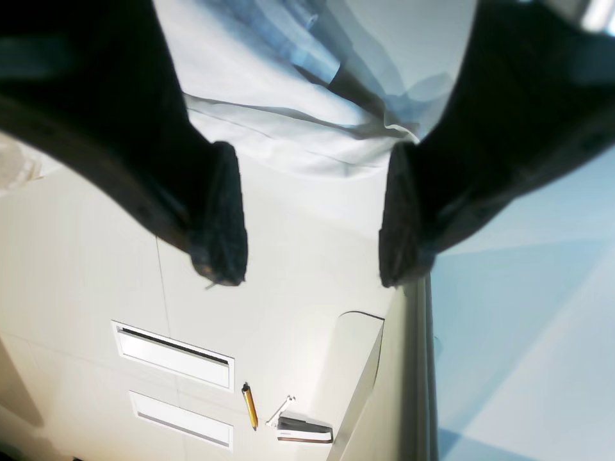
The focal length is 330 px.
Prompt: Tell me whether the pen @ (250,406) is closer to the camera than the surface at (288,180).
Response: No

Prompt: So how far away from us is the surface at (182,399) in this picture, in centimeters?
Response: Roughly 63.5 cm from the viewpoint.

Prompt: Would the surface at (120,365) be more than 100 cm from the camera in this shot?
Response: No

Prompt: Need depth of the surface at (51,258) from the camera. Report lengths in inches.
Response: Approximately 20.9 in.

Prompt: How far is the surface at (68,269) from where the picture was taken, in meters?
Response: The depth is 0.535 m.

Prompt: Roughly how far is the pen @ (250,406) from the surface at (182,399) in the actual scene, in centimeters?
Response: roughly 13.4 cm

